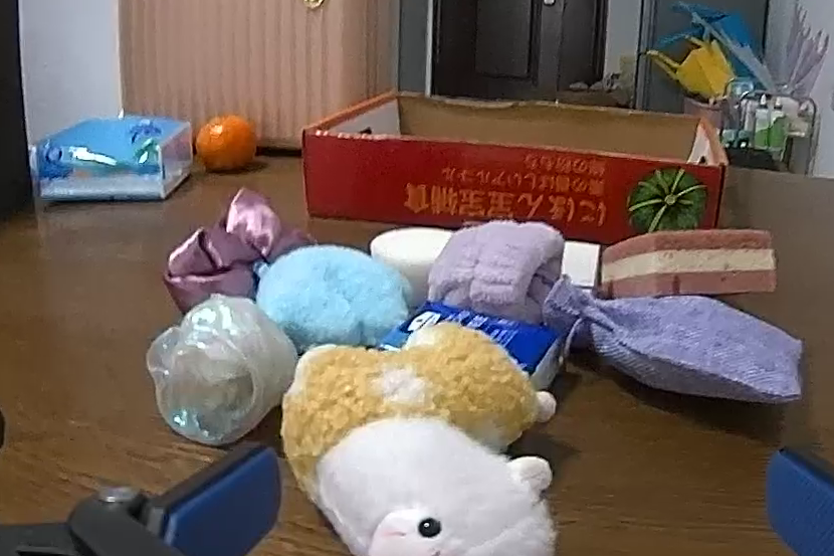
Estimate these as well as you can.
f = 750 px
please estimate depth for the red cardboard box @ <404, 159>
Roughly 558 mm
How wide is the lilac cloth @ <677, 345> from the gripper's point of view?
Roughly 44 mm
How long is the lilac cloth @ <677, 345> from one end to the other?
Roughly 126 mm
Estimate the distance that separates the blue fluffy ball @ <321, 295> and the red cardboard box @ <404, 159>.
Roughly 209 mm
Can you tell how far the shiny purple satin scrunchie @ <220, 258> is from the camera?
Roughly 380 mm
